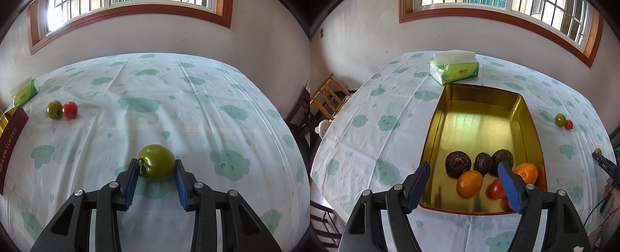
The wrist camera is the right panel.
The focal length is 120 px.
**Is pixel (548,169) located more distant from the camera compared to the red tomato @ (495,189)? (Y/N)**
Y

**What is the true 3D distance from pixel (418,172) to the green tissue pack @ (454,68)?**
Taking depth into account, pixel (418,172) and the green tissue pack @ (454,68) are 29.7 centimetres apart.

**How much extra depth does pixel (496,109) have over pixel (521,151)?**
Pixel (496,109) sits deeper in the scene than pixel (521,151), by 6.0 centimetres.

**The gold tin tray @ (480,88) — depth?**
From where the picture was taken, the gold tin tray @ (480,88) is about 24.8 centimetres away.

